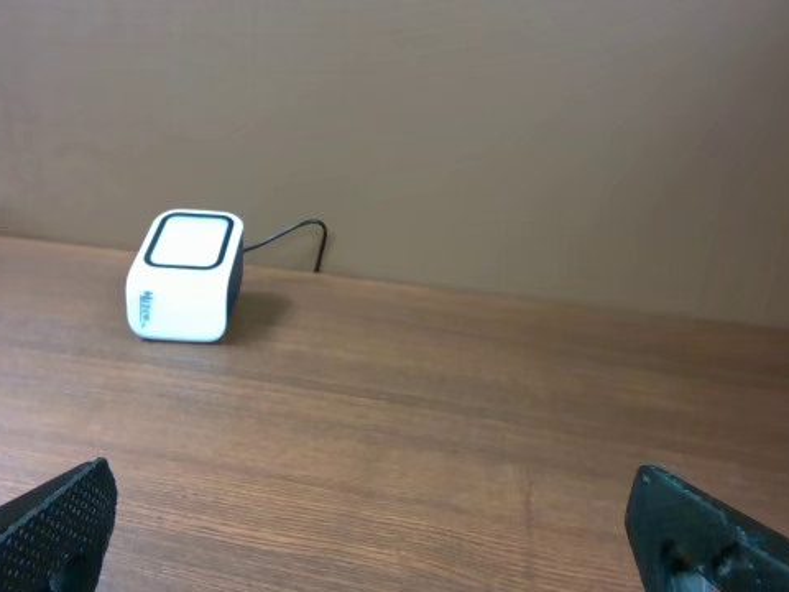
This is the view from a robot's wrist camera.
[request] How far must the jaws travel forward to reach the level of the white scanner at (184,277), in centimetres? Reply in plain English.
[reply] The white scanner at (184,277) lies ahead of the gripper tips, along the gripper axis, by 35.7 cm.
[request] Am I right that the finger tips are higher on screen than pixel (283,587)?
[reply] Yes.
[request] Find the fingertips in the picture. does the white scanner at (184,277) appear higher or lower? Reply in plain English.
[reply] In the picture, the white scanner at (184,277) appears higher than the fingertips.
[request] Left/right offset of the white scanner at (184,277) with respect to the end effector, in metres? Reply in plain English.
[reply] The lateral move that lines the hand up with the white scanner at (184,277) is 0.165 m to the left.
